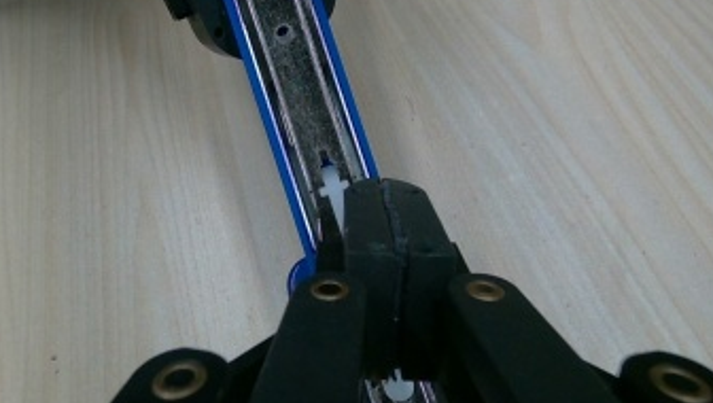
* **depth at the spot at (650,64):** 18.3 centimetres.
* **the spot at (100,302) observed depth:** 16.3 centimetres.
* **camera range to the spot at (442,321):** 7.7 centimetres.
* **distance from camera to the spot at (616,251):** 15.6 centimetres.
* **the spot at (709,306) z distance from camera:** 14.8 centimetres.
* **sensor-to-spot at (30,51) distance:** 21.2 centimetres.
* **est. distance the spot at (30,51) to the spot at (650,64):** 27.4 centimetres.
